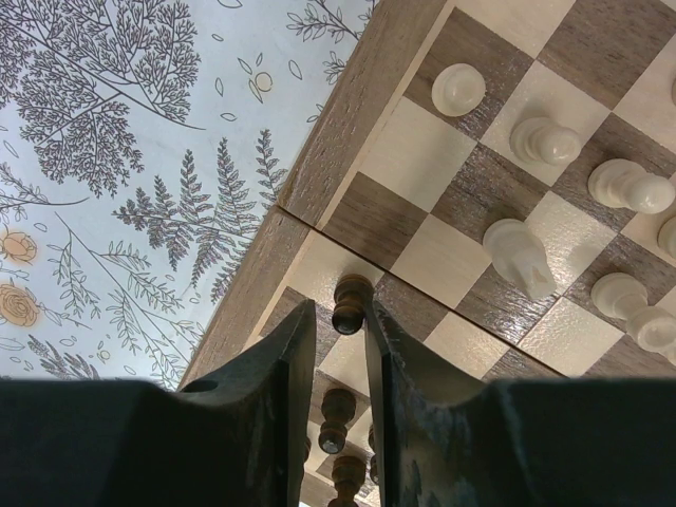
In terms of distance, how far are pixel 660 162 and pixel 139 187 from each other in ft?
0.69

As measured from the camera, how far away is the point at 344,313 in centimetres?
14.7

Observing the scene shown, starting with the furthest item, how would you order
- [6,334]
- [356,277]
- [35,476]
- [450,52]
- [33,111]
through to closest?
[6,334] > [33,111] > [356,277] > [450,52] > [35,476]

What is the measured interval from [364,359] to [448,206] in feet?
0.25

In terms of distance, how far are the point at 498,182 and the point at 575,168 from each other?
2.6 centimetres

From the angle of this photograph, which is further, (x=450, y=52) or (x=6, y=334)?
(x=6, y=334)

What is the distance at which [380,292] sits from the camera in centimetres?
16.9

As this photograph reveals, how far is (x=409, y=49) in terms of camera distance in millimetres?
135

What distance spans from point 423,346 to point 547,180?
0.278ft

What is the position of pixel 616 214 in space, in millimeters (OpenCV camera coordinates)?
(97, -15, 145)

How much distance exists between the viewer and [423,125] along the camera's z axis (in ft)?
0.47

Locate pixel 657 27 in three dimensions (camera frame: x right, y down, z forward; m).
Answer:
(0.095, -0.069, 0.124)

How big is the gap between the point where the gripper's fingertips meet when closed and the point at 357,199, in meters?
0.04

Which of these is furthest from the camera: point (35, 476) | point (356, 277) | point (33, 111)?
point (33, 111)

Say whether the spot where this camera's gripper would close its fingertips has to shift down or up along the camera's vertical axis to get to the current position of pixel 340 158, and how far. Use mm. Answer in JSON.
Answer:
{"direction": "up", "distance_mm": 55}

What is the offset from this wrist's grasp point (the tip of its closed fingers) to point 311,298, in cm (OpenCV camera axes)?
(-1.1, -0.2, 2.5)

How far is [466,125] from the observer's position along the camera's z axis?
0.463 feet

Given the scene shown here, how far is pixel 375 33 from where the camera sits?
13.4 centimetres

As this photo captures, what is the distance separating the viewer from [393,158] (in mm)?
148

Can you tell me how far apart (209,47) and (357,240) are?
9.9cm

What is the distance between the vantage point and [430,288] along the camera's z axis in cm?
16.5

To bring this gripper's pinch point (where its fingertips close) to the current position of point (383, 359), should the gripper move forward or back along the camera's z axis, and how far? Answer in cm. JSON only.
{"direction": "back", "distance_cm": 5.7}

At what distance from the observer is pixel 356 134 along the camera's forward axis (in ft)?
0.48

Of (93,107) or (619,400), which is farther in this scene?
(93,107)

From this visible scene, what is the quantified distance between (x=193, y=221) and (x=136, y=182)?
32mm

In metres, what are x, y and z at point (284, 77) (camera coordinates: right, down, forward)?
(-0.023, -0.073, 0.167)
